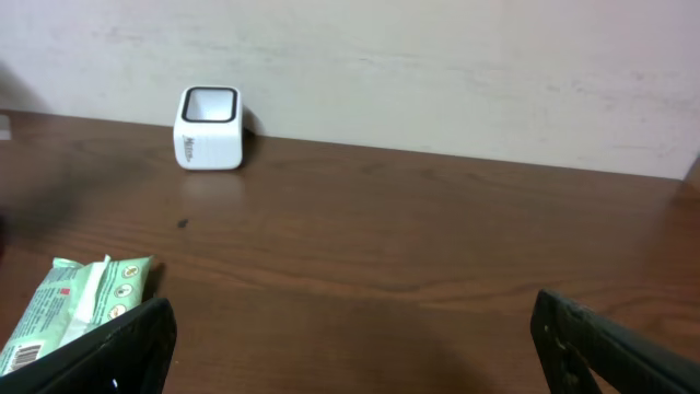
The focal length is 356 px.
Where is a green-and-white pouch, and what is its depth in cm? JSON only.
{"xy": [71, 301], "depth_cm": 25.9}
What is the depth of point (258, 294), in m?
0.32
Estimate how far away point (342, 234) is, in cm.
39.9
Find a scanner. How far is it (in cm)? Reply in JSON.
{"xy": [208, 129], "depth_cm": 46.9}
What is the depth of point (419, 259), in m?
0.37
